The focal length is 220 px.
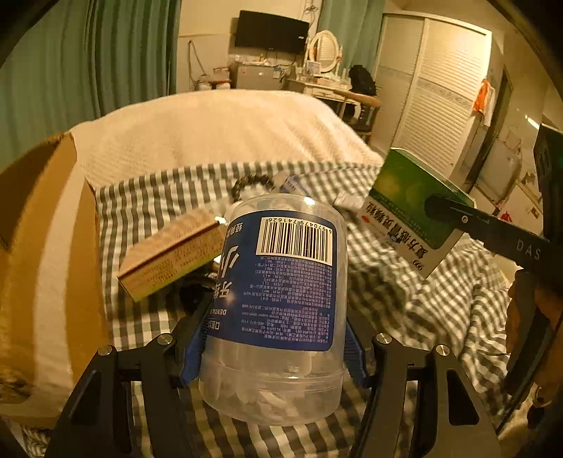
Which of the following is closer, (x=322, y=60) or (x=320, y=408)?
(x=320, y=408)

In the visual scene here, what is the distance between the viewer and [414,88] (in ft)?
4.383

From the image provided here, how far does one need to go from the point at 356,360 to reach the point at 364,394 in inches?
3.89

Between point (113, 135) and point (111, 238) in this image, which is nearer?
point (111, 238)

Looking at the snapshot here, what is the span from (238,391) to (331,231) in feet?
0.258

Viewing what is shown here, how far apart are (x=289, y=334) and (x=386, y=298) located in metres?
0.164

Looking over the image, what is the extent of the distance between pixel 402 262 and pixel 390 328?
0.098 m

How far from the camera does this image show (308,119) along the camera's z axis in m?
0.442

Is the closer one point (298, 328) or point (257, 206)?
point (298, 328)

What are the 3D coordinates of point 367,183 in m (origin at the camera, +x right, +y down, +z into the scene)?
(0.154, -0.093, 0.324)

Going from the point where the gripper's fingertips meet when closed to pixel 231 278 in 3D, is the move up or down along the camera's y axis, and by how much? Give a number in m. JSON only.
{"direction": "up", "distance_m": 0.019}

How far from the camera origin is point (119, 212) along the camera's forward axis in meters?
0.229

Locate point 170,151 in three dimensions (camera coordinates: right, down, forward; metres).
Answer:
(-0.161, -0.138, 0.292)

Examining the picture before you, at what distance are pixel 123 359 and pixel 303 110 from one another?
56.0 cm

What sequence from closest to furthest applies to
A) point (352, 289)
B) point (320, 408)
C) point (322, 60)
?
point (320, 408), point (352, 289), point (322, 60)

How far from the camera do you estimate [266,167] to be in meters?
0.307

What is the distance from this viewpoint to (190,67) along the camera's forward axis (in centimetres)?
131.3

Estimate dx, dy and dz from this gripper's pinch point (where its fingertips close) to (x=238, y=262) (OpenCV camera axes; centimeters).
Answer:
(-1.4, -2.5, -4.1)

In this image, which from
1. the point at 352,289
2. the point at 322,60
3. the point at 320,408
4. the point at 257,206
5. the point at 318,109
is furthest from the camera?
the point at 322,60

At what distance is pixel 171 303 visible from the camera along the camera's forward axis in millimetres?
174

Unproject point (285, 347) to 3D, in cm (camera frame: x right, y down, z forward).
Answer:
(0.4, 3.8, 7.1)

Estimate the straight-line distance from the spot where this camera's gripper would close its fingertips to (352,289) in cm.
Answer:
10.9

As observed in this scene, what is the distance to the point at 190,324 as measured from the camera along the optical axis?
0.084 m

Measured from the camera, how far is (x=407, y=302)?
194 millimetres

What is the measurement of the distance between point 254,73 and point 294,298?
1.798 m

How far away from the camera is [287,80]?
161.0 cm

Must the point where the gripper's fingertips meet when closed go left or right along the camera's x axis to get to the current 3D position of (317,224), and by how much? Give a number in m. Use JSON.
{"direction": "right", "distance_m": 0.020}
